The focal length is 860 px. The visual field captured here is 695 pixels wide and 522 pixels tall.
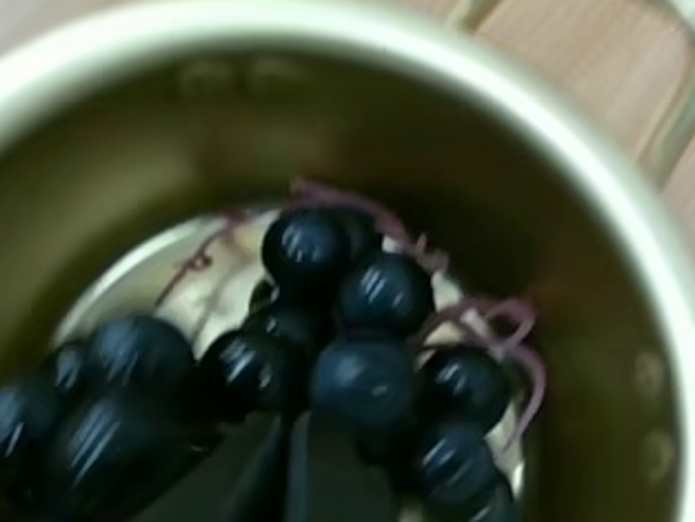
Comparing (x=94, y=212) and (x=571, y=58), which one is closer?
(x=94, y=212)

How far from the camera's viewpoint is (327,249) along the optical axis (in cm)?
17.7

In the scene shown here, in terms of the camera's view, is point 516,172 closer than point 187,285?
Yes

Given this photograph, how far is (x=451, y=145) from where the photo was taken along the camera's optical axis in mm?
178

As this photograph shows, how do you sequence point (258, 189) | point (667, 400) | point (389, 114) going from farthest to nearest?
point (258, 189)
point (389, 114)
point (667, 400)

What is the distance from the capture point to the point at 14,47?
24.0 centimetres

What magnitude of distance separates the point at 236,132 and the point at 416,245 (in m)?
0.05

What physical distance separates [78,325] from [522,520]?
113mm

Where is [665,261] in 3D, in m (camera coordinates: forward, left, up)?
(0.154, -0.058, 0.000)

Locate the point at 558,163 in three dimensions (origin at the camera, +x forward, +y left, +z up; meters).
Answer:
(0.161, -0.040, 0.019)

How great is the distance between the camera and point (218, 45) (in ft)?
0.54

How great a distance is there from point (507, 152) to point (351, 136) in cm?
3.8

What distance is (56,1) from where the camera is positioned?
0.24 metres

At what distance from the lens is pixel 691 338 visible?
0.491 ft

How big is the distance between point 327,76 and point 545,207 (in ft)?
0.17

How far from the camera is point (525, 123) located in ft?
0.53

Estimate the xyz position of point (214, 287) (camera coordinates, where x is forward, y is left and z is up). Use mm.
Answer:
(215, 32, -6)

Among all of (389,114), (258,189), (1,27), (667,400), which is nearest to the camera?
(667,400)

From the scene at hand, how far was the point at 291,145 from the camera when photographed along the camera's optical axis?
197 millimetres

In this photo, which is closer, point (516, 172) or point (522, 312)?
point (516, 172)

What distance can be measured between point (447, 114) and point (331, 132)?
0.100 feet

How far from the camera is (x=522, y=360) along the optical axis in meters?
0.20
